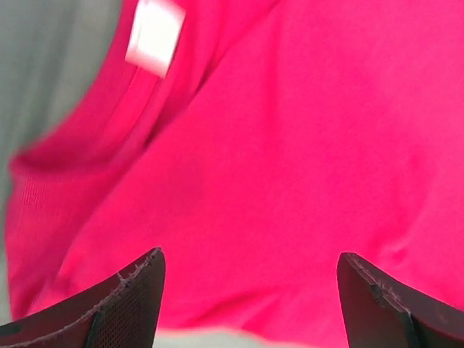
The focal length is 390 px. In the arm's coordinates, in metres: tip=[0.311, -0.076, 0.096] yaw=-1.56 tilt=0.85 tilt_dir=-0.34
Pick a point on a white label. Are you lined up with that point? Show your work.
White label: pixel (158, 19)
Going straight down, the gripper lands at: (207, 232)
Error right in the picture ≈ -0.026 m
Error up in the picture ≈ 0.104 m
Picture right, in the arm's axes = (cos(yaw), sin(yaw)) = (cos(-1.56), sin(-1.56)) = (0.011, -1.000)
Picture up, in the arm's axes = (-sin(yaw), cos(yaw)) = (1.000, 0.011)
Move = error right × picture right + error up × picture up = -0.026 × (0.011, -1.000) + 0.104 × (1.000, 0.011) = (0.104, 0.027) m
Target = tip + move = (0.311, -0.076) + (0.104, 0.027) = (0.415, -0.049) m
Distance to move = √(0.104² + 0.027²) = 0.107 m
Lined up (within 0.02 m)? 0.107 ≥ 0.02, so no
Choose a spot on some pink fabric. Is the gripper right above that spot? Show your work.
Pink fabric: pixel (387, 116)
Going straight down, the gripper lands at: (207, 232)
Error right in the picture ≈ 0.123 m
Error up in the picture ≈ 0.070 m
Picture right, in the arm's axes = (cos(yaw), sin(yaw)) = (cos(-1.56), sin(-1.56)) = (0.011, -1.000)
Picture up, in the arm's axes = (-sin(yaw), cos(yaw)) = (1.000, 0.011)
Move = error right × picture right + error up × picture up = 0.123 × (0.011, -1.000) + 0.070 × (1.000, 0.011) = (0.071, -0.122) m
Target = tip + move = (0.311, -0.076) + (0.071, -0.122) = (0.382, -0.198) m
Distance to move = √(0.071² + (-0.122)²) = 0.141 m
Lined up (within 0.02 m)? 0.141 ≥ 0.02, so no
